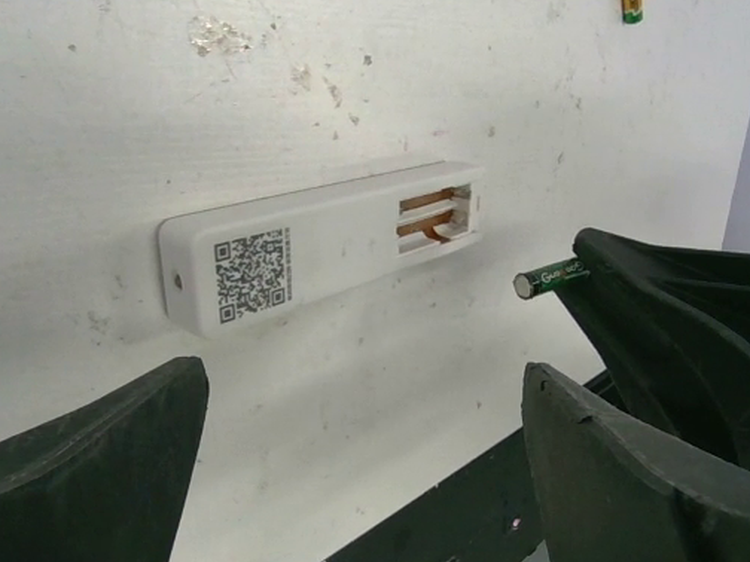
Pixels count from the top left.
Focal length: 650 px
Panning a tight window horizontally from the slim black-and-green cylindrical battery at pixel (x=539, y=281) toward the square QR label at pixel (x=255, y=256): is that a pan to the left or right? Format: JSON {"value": "left"}
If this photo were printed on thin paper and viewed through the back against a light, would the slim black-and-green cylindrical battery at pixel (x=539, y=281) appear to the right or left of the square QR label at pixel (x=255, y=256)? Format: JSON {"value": "left"}
